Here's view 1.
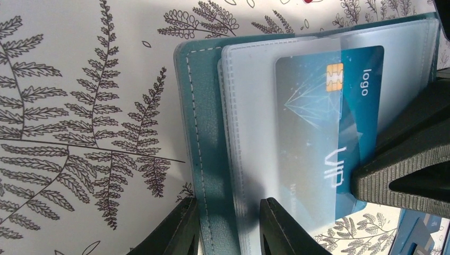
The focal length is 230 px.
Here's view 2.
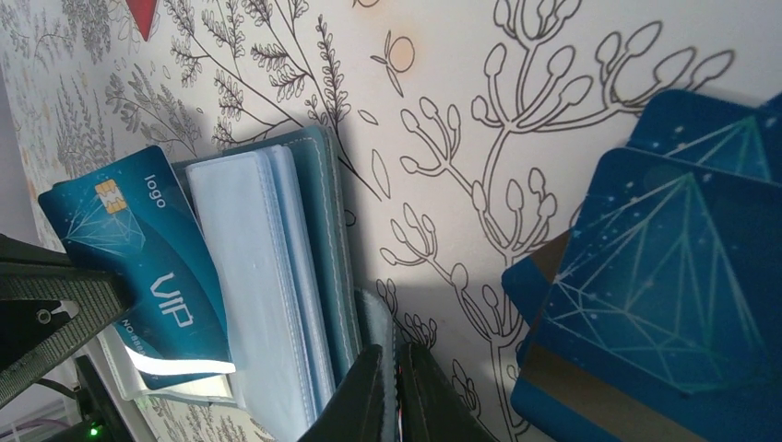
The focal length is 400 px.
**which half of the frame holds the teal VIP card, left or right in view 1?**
right

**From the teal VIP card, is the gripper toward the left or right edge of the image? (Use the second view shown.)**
right

